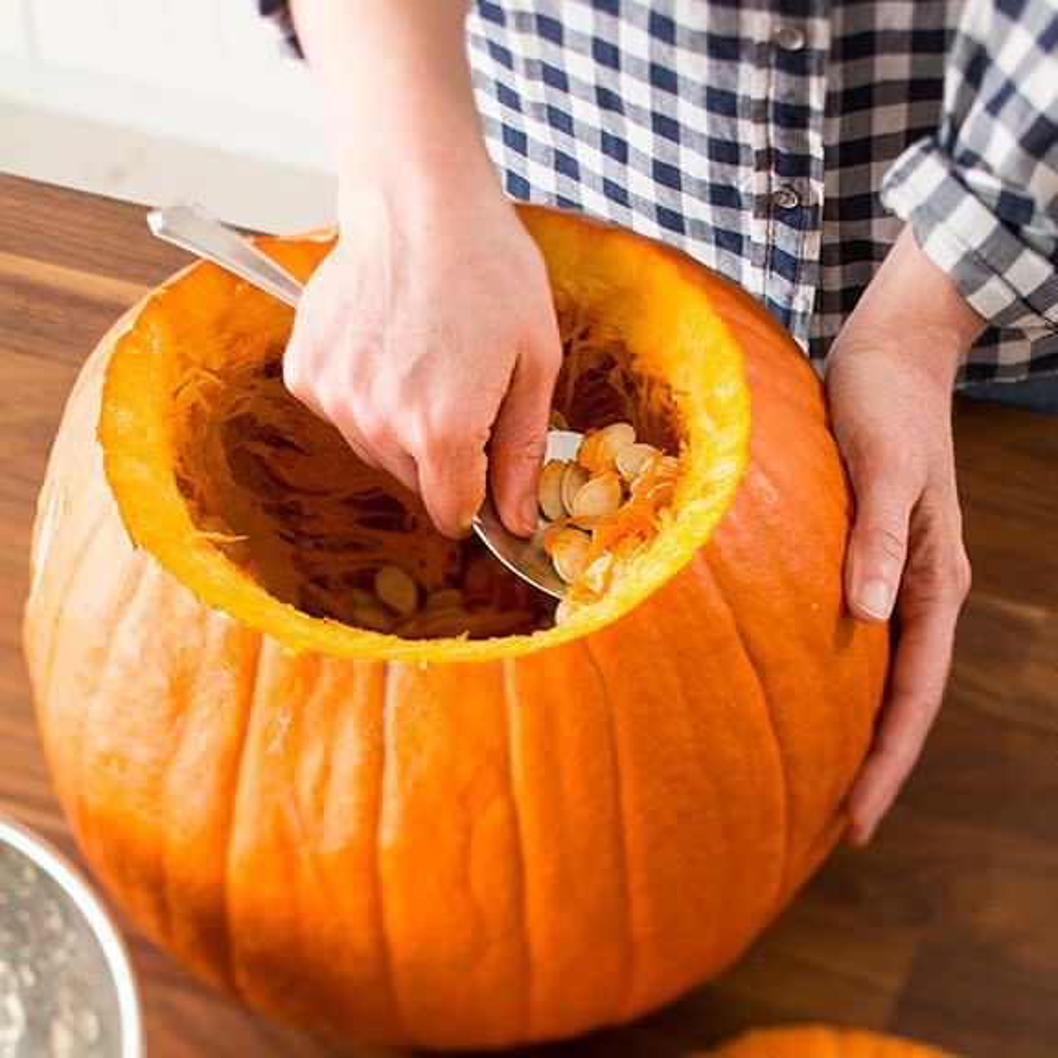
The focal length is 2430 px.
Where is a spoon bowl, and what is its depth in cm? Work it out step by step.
Position in the image: (532, 545)
Endpoints: (517, 575), (552, 431)
Span in the image = sqrt((552 - 517)**2 + (575 - 431)**2) = 148 px
Physical span ~ 5.0 cm
Distance from the camera = focal length * physical span / span in the image = 2430 * 5.0 / 148 = 82.1 cm
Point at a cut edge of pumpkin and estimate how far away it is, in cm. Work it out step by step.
Position in the image: (297, 630)
Endpoints: (120, 514), (744, 403)
Span in the image = sqrt((744 - 120)**2 + (514 - 403)**2) = 634 px
Physical span ~ 20.2 cm
Distance from the camera = focal length * physical span / span in the image = 2430 * 20.2 / 634 = 77.4 cm
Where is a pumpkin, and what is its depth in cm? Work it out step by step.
Position in the image: (446, 731)
Endpoints: (26, 650), (880, 687)
Span in the image = sqrt((880 - 26)**2 + (687 - 650)**2) = 855 px
Physical span ~ 26.3 cm
Distance from the camera = focal length * physical span / span in the image = 2430 * 26.3 / 855 = 74.7 cm
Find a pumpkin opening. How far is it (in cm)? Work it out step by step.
Position in the image: (354, 516)
Endpoints: (116, 494), (746, 422)
Span in the image = sqrt((746 - 116)**2 + (494 - 422)**2) = 634 px
Physical span ~ 21.4 cm
Distance from the camera = focal length * physical span / span in the image = 2430 * 21.4 / 634 = 82.0 cm
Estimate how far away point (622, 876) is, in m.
0.74
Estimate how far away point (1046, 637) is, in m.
0.88
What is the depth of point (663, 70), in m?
0.92
